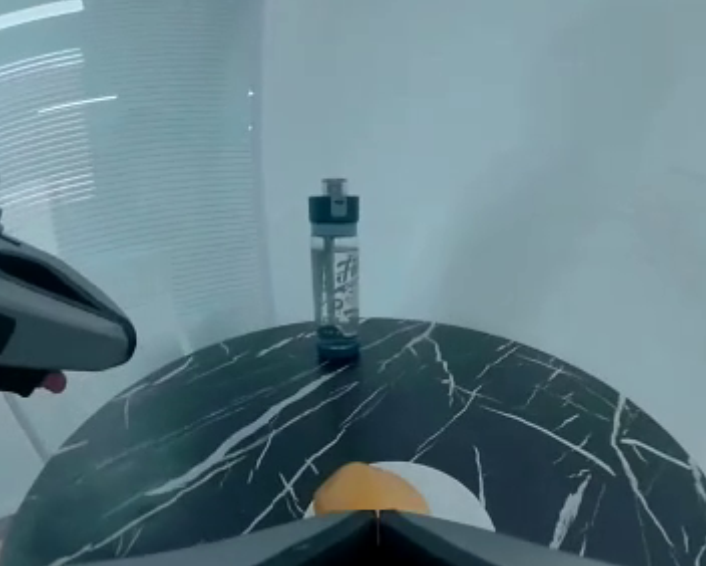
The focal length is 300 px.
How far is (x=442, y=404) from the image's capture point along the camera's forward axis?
0.35 metres

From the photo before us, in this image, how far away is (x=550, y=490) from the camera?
204mm

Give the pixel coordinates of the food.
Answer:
(368, 490)

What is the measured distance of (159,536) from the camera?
6.99 inches

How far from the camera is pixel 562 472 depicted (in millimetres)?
222

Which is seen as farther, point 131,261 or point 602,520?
point 131,261

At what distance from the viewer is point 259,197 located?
46.33 inches

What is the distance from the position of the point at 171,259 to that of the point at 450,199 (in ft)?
2.75

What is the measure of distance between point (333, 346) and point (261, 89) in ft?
3.45

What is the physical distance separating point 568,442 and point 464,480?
0.15 metres

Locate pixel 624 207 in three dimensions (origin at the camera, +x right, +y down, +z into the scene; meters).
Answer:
(0.430, -0.149, 0.393)

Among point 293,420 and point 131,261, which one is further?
point 131,261

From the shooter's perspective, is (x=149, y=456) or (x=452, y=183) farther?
(x=452, y=183)

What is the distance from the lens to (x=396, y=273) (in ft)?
2.65

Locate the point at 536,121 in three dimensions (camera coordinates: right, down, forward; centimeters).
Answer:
(33.5, -32.6, 51.3)

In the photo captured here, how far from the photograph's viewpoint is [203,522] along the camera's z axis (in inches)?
7.69

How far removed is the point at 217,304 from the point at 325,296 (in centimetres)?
76.2

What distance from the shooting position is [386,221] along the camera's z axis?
82.0cm
